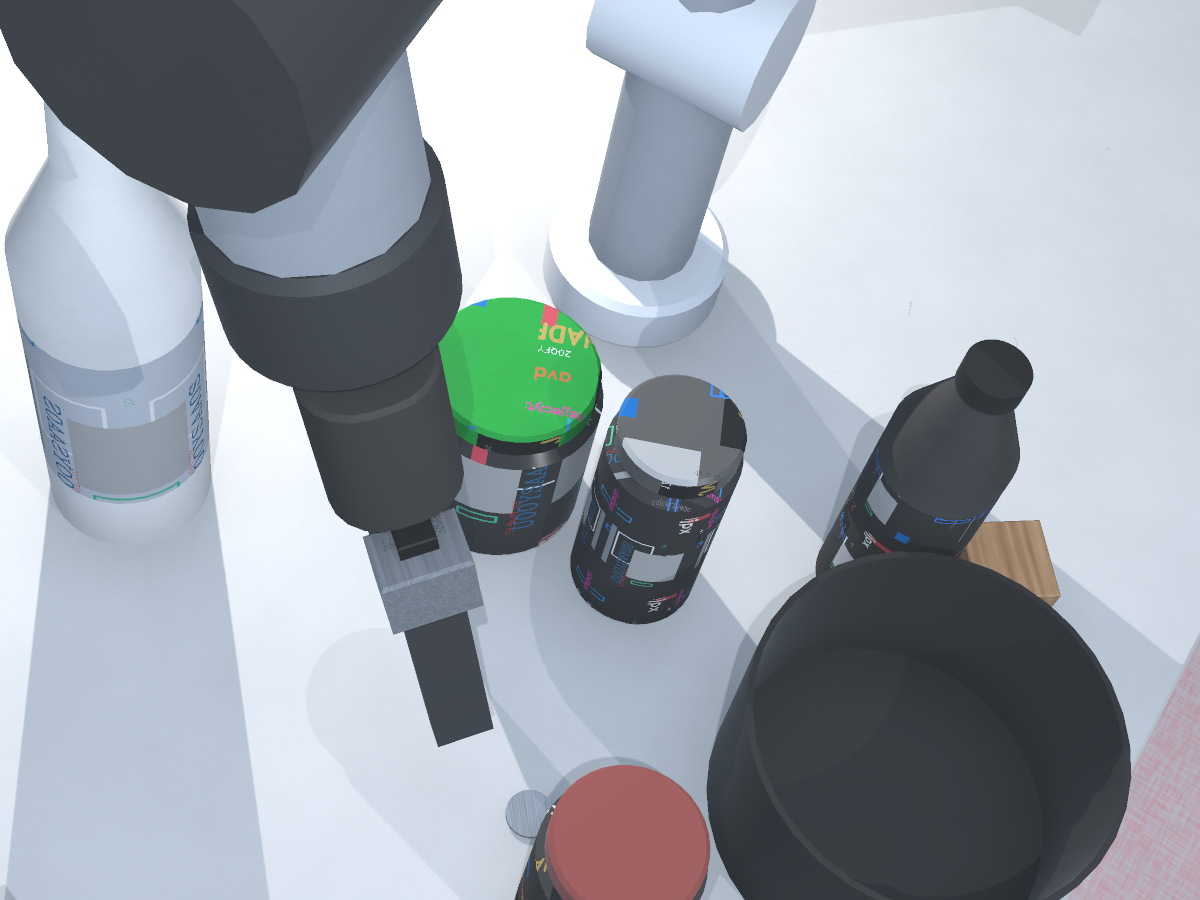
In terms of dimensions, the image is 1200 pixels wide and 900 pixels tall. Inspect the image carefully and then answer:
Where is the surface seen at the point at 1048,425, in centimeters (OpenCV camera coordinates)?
(24.4, -1.3, 99.3)

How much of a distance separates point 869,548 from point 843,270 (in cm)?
22.5

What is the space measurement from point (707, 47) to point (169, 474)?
30.9 centimetres

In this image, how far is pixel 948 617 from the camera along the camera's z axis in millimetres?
861

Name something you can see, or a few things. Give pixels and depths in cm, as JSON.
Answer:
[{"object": "jar", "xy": [520, 419], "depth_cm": 81.4}, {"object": "bottle", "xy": [937, 463], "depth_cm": 79.2}]

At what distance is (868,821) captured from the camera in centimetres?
85.1

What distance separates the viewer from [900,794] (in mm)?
860

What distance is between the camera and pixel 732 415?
0.80 m

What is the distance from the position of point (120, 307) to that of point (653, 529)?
0.25m

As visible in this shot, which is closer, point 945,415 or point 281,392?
point 945,415

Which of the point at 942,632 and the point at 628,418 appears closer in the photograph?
the point at 628,418

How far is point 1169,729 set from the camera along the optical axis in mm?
1756

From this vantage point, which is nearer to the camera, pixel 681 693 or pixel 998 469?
pixel 998 469

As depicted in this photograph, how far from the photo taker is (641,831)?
725mm

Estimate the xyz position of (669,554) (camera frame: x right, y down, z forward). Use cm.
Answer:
(3.1, 4.7, 82.4)

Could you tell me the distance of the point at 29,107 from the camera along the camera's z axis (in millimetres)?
999

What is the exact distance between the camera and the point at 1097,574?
3.107 ft

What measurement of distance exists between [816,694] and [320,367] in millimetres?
493
